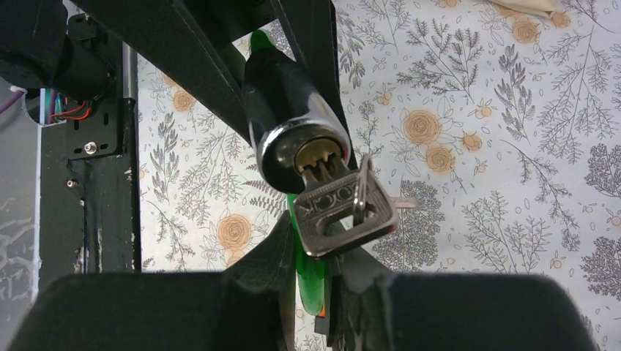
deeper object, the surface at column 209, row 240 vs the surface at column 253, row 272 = the surface at column 209, row 240
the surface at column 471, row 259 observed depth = 321 millimeters
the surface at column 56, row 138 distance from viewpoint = 397 millimeters
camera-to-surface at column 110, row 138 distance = 381 millimeters
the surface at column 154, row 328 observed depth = 31 millimeters
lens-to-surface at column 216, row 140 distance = 375 millimeters
